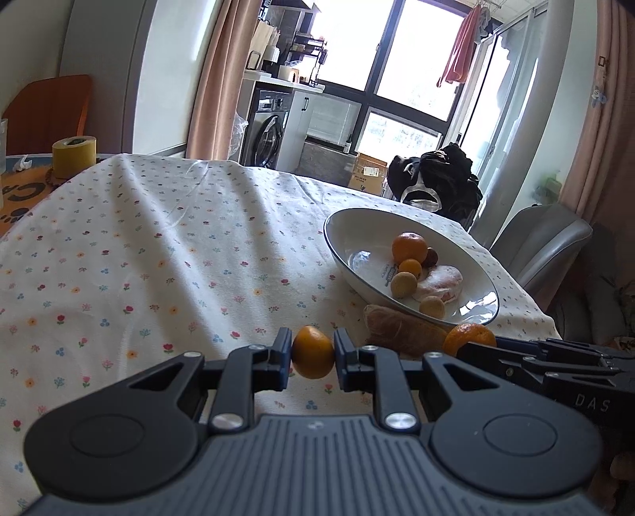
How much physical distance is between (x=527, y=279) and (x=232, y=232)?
987 mm

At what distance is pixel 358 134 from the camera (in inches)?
104.90

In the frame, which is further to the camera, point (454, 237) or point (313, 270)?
point (454, 237)

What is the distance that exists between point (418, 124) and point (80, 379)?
9.611 ft

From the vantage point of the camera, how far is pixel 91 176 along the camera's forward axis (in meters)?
0.32

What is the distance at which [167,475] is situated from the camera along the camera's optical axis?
39 mm

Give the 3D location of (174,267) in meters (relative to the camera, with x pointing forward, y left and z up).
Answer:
(0.223, 0.114, -0.003)

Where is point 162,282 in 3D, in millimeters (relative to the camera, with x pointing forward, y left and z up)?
(213, 121, -14)

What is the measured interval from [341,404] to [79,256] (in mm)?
253

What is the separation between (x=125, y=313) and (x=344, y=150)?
282.0 cm

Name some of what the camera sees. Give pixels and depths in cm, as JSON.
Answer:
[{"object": "small orange", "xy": [313, 357], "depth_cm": 12.4}, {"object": "white bowl", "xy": [341, 222], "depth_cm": 33.1}, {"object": "worktop", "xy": [158, 254], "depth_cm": 23.3}]

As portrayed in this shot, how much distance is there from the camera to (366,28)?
2126mm

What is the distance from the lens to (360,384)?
0.315 ft

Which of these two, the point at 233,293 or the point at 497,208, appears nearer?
the point at 233,293

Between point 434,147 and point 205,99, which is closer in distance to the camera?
point 205,99

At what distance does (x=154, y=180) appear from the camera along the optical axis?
0.37 m

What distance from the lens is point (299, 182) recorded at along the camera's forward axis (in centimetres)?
50.4

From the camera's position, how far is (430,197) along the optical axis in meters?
1.20
